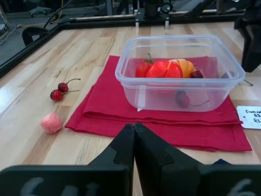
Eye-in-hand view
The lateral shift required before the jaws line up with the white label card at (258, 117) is 20 cm right.
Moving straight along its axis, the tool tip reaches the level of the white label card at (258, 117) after 14 cm.
